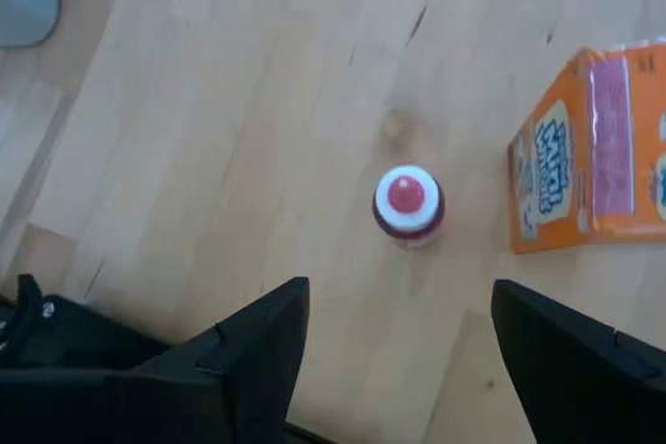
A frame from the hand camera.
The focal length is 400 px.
1. Do you know how wide the red cap located at (405,202) is (cm)?
1.6 cm
2. The orange box located at (617,141) and the red cap located at (405,202): which is further from the camera?
(a) the red cap
(b) the orange box
(a)
